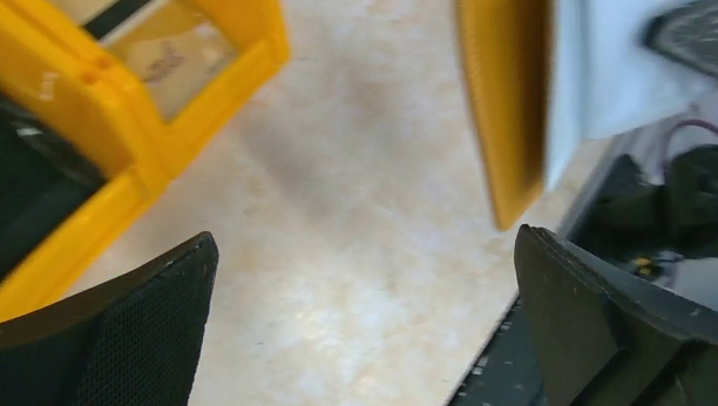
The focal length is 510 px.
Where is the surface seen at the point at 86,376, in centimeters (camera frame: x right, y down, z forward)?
(-4.2, 2.7, 8.0)

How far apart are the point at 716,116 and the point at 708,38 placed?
61.0 cm

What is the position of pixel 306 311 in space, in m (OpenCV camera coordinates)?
(-0.034, 0.070, 0.337)

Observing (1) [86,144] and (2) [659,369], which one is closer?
(2) [659,369]

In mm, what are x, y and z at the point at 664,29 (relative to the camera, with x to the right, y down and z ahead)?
(124, -70, 196)

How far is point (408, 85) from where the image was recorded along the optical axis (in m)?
0.429

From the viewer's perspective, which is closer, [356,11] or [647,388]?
[647,388]

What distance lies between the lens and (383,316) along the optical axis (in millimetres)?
364

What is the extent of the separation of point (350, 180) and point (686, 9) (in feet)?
0.777

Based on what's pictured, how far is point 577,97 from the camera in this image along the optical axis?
0.214m

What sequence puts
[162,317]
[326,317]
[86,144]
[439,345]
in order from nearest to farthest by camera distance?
1. [162,317]
2. [86,144]
3. [326,317]
4. [439,345]

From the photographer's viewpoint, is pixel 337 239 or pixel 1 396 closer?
pixel 1 396

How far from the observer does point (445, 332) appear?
1.270ft

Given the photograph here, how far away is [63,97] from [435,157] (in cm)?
27.6

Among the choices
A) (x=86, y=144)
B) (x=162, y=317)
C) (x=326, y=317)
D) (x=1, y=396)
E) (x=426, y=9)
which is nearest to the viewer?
(x=1, y=396)

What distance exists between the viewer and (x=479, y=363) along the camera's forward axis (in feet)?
1.297

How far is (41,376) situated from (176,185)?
0.255 metres

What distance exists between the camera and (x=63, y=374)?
0.075m

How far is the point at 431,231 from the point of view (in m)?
0.403

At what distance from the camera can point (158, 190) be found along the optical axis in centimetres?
27.6

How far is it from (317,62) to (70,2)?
0.548ft

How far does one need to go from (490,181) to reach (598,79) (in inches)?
2.83

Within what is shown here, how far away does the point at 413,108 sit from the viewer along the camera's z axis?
426mm
